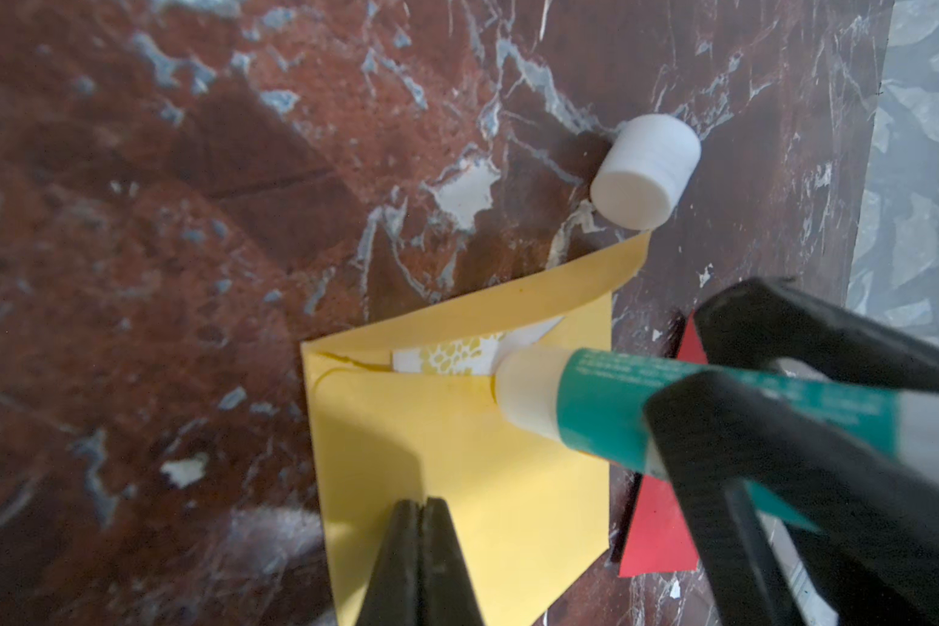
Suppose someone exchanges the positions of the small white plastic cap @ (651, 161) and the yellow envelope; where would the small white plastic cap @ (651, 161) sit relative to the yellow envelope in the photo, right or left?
Left
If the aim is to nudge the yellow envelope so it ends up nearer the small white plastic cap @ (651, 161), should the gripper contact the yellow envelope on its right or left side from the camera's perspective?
Left
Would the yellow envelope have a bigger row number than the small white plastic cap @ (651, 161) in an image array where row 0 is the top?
Yes
